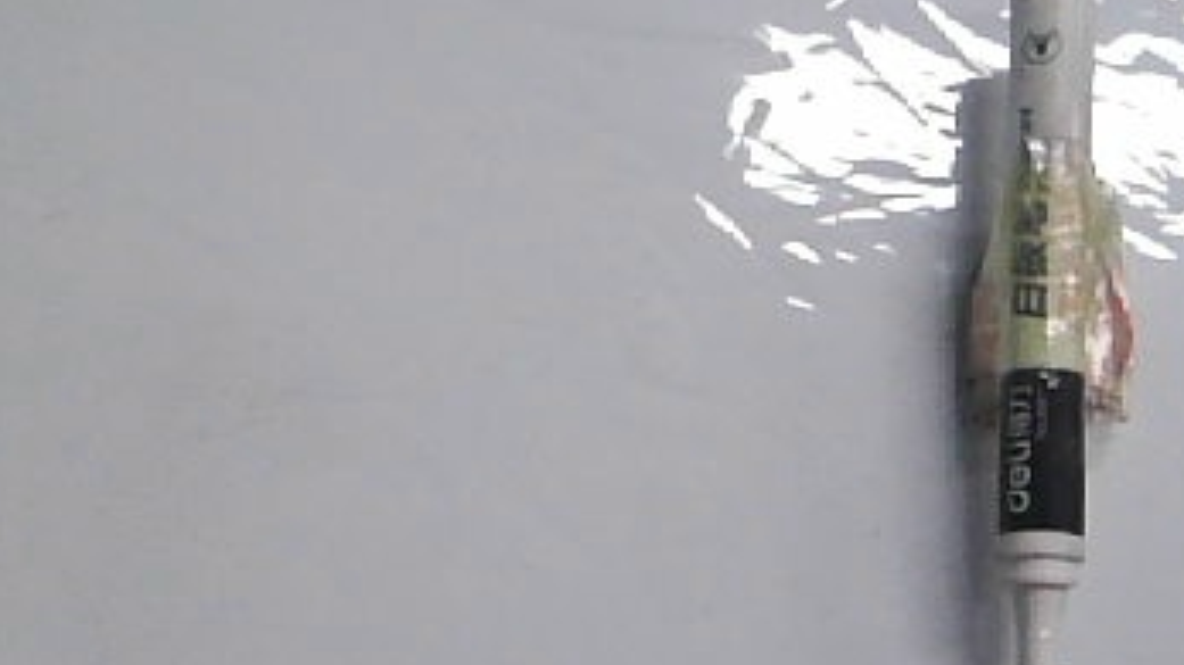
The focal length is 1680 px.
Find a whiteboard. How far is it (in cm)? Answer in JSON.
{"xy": [315, 254], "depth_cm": 30.9}
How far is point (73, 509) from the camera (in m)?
0.29
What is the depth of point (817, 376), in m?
0.31
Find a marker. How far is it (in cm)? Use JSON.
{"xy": [1052, 260], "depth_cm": 29.2}
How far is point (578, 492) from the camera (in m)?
0.30
